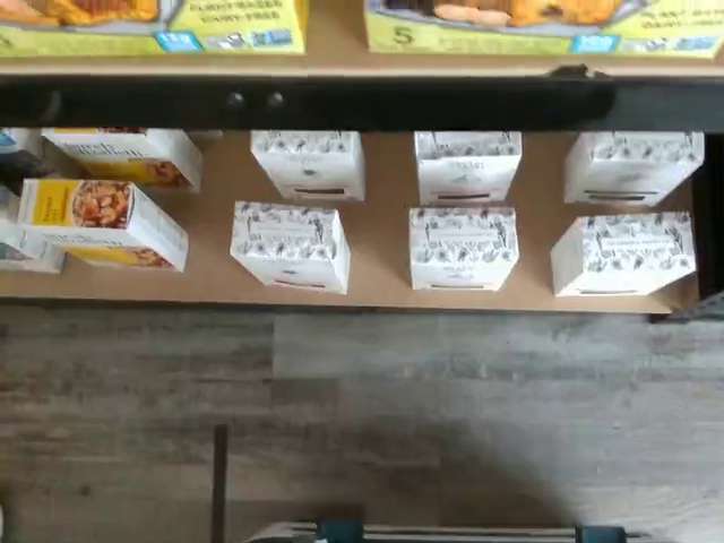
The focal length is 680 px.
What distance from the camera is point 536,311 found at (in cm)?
101.1

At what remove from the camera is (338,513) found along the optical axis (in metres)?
0.97

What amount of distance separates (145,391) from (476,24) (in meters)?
0.87

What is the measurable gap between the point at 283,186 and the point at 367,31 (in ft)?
2.13

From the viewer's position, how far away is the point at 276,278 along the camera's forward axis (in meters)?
0.91

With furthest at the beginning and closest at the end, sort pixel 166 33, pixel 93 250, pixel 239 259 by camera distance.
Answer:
pixel 93 250, pixel 239 259, pixel 166 33

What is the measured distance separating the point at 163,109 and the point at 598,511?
0.83 meters

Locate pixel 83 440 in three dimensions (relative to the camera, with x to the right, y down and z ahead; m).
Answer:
(-0.427, 0.231, 1.016)

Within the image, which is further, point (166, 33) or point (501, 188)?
point (501, 188)

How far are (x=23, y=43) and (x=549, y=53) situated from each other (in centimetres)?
24.1

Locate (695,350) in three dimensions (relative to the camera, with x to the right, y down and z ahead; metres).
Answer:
(0.463, 0.095, 0.983)

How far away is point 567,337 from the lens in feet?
3.28

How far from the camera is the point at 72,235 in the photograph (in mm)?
819

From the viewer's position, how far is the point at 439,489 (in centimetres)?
96.9

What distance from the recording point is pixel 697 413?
0.96 metres

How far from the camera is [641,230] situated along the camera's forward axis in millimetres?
767

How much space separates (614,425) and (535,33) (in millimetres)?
789

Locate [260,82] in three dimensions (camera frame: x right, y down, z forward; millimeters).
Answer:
(-54, -98, 331)

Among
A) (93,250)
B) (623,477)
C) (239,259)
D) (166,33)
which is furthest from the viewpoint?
(623,477)

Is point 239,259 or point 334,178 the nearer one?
point 239,259

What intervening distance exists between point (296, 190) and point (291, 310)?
0.19 metres

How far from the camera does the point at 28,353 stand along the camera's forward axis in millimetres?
1050

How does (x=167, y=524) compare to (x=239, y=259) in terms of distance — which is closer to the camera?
(x=239, y=259)
